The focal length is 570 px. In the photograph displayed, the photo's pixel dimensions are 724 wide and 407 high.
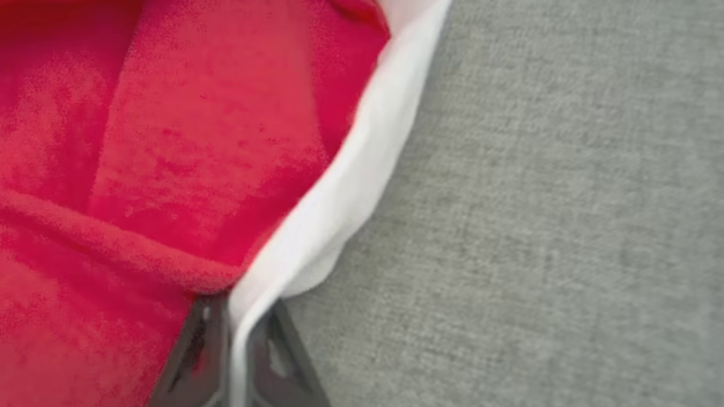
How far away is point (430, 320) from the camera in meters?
0.109

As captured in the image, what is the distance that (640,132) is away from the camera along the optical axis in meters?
0.134

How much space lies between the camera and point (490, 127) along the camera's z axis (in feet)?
0.448

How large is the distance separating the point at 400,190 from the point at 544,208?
0.027 meters

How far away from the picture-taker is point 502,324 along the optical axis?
0.109m

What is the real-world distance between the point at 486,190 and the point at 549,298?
26mm

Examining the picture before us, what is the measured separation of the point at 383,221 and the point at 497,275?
0.024 m

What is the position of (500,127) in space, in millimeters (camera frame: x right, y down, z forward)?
(29, -16, 136)

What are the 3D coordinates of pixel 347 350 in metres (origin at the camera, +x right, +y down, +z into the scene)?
(-0.002, 0.027, 0.106)

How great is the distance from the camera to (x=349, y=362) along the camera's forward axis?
10.4cm

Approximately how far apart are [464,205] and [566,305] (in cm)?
2.7

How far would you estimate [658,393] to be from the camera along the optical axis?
0.334ft

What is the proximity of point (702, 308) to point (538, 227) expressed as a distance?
0.094 feet

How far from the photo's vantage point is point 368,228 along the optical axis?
0.121 meters

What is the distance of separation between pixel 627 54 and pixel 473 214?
57mm

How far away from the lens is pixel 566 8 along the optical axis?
16.0cm

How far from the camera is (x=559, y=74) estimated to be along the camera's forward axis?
0.478 feet

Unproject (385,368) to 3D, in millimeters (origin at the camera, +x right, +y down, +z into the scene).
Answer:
(4, 29, 104)
